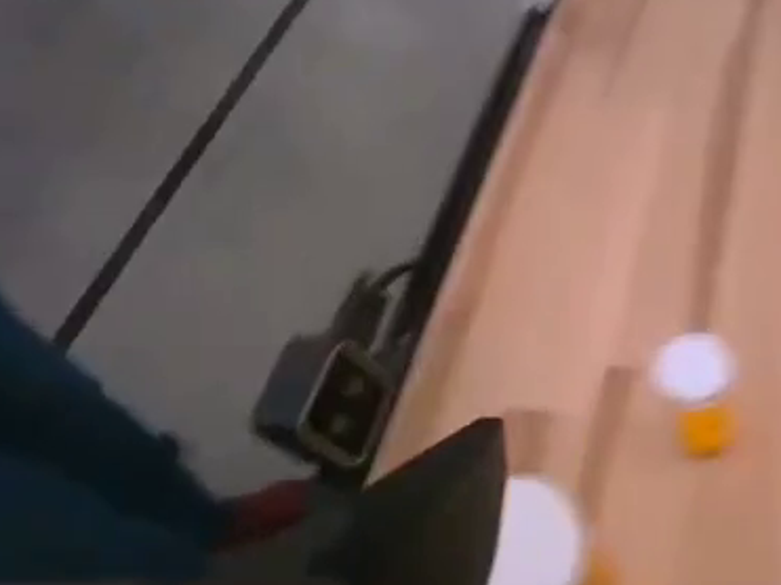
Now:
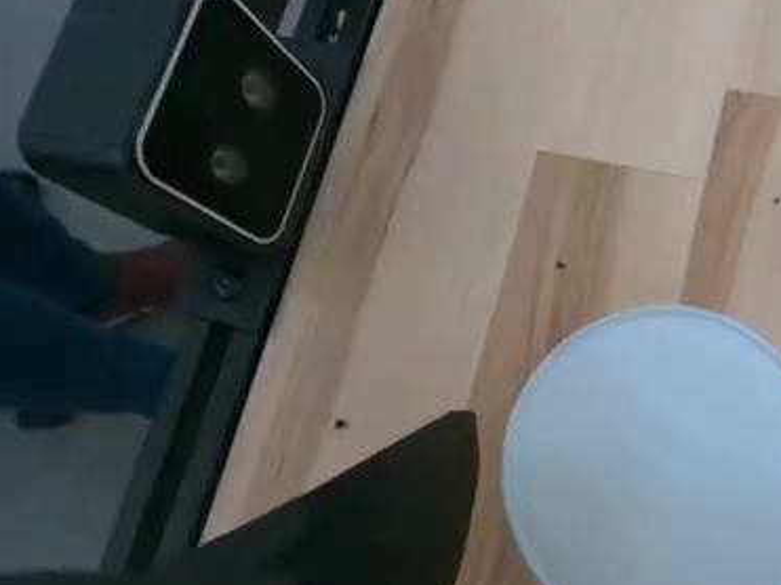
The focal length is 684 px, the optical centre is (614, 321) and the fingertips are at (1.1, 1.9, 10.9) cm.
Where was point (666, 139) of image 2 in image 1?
[572, 397]
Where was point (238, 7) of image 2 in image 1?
[354, 346]
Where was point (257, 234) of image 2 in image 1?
[353, 458]
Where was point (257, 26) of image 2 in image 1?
[362, 353]
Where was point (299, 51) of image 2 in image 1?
[382, 358]
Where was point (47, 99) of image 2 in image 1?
[267, 398]
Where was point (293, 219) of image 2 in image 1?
[369, 450]
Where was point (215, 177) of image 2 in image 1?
[334, 430]
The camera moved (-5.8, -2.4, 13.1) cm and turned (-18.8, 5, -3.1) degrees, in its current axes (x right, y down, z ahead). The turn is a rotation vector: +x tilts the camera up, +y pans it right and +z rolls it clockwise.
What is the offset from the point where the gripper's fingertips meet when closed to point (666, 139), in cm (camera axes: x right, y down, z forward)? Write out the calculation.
In image 1: (572, 397)
Lens distortion: small
Corrected for the turn = (572, 397) rotated by (18.8, -5, 3.1) degrees = (512, 165)
Disparity in x = 512 - 666 = -154 px
Pixels from centre = 512 - 614 = -102 px
Depth = (focal length * move right - pixels from centre * move ahead) / disparity = (684 * (-5.8) - (-102) * 13.1) / (-154) = (-3967.2 - (-1336.2)) / (-154) = -2631 / (-154) = 17.1 cm
Right of the camera = (x - centre x) * depth / focal length = (666 - 614) * 17.1 / 684 = 1.3 cm
Down from the camera = (y - centre y) * depth / focal length = (139 - 321) * 17.1 / 684 = -4.6 cm
Offset = (right, down, depth) - fingertips = (1.3, -4.6, 17.1) - (1.1, 1.9, 10.9) = (0.2, -6.5, 6.2) cm
Between the fingers? no
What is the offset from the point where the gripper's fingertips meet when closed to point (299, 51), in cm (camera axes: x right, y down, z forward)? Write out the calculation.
In image 1: (382, 358)
Lens distortion: small
Corrected for the turn = (382, 358) rotated by (18.8, -5, 3.1) degrees = (306, 110)
Disparity in y = 110 - 51 = 59 px
Pixels from centre = 110 - 321 = -211 px
Depth = (focal length * move down - pixels from centre * move ahead) / disparity = (684 * (-2.4) - (-211) * 13.1) / 59 = (-1641.6 - (-2764.1)) / 59 = 1122.5 / 59 = 19.0 cm
Right of the camera ≈ -8.9 cm
Down from the camera ≈ -7.6 cm
Offset = (right, down, depth) - fingertips = (-8.9, -7.6, 19.0) - (1.1, 1.9, 10.9) = (-10.0, -9.5, 8.1) cm
Between the fingers? no
